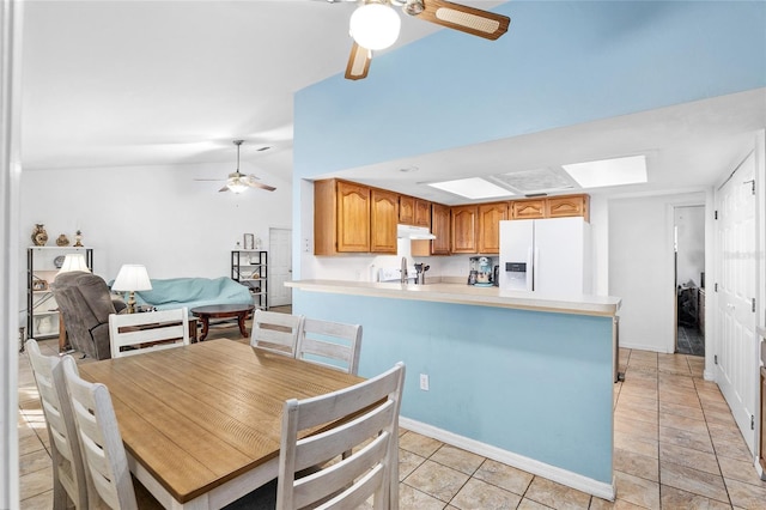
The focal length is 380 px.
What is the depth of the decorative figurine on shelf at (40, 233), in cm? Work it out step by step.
Opposite edges: (39, 223), (39, 246)
Physical span ≈ 34.0 cm
Span in pixels = 246 − 223 = 23 px
Distance = focal length × physical span ÷ span in pixels = 380 × 34.0 ÷ 23 = 561.7 cm
